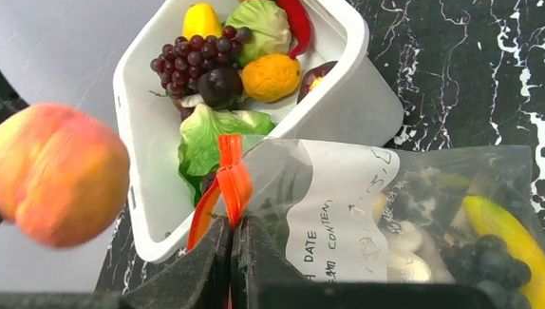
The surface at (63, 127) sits 0.208 meters from the camera.
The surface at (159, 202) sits 0.477 meters from the camera.
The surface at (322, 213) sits 0.163 meters from the camera.
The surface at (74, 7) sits 0.798 meters from the camera.
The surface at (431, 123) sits 0.425 meters from the camera.
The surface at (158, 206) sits 0.469 meters from the camera.
